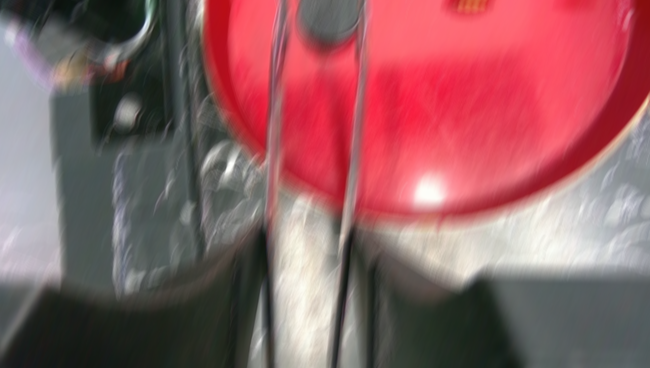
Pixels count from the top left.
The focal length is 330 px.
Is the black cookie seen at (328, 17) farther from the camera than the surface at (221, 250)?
Yep.

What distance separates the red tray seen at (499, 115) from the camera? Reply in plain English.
Approximately 225 mm.

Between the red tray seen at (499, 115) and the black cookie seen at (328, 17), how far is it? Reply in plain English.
Around 137 mm.

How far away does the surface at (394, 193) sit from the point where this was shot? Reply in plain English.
The camera is 231 mm from the surface at (394, 193).

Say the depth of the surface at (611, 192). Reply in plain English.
I'd estimate 215 mm.

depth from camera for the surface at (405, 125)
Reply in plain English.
Maybe 234 mm.

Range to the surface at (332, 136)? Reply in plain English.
About 241 mm.

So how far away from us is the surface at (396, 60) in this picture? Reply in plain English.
The surface at (396, 60) sits about 238 mm away.

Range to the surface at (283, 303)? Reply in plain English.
Estimated at 242 mm.

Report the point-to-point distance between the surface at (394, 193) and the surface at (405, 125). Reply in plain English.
Roughly 49 mm.

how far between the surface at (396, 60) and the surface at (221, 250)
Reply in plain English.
I'd say 193 mm.

